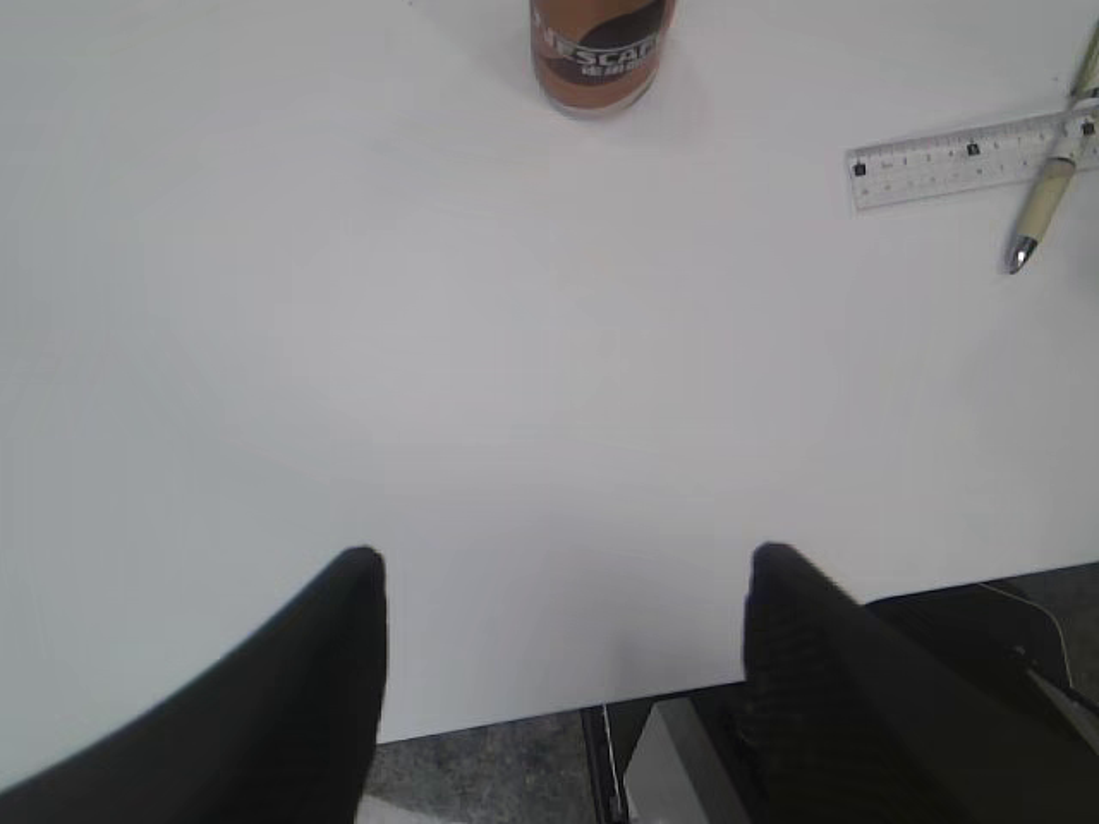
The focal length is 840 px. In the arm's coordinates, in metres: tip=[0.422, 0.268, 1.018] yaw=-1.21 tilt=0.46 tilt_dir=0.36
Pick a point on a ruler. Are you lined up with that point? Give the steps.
Ruler: at (962, 162)
Going straight down, the gripper lands at: (555, 507)
Gap right in the image ~ 0.183 m
Gap up in the image ~ 0.159 m
Image right, in the arm's axes = (cos(yaw), sin(yaw)) = (cos(-1.21), sin(-1.21)) = (0.353, -0.936)
Image up, in the arm's axes = (-sin(yaw), cos(yaw)) = (0.936, 0.353)
Move = gap right * image right + gap up * image up = 0.183 * (0.353, -0.936) + 0.159 * (0.936, 0.353) = (0.213, -0.115) m
New position = tip + move = (0.422, 0.268) + (0.213, -0.115) = (0.635, 0.153) m
Distance to move = sqrt(0.213**2 + (-0.115)**2) = 0.242 m
Lined up (within 0.02 m)? 0.242 >= 0.02, so no
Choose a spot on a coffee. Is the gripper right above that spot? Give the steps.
Coffee: at (596, 52)
Going straight down, the gripper lands at: (555, 507)
Gap right in the image ~ 0.013 m
Gap up in the image ~ 0.177 m
Image right, in the arm's axes = (cos(yaw), sin(yaw)) = (cos(-1.21), sin(-1.21)) = (0.353, -0.936)
Image up, in the arm's axes = (-sin(yaw), cos(yaw)) = (0.936, 0.353)
Move = gap right * image right + gap up * image up = 0.013 * (0.353, -0.936) + 0.177 * (0.936, 0.353) = (0.170, 0.050) m
New position = tip + move = (0.422, 0.268) + (0.170, 0.050) = (0.592, 0.318) m
Distance to move = sqrt(0.170**2 + 0.050**2) = 0.177 m
Lined up (within 0.02 m)? 0.177 >= 0.02, so no
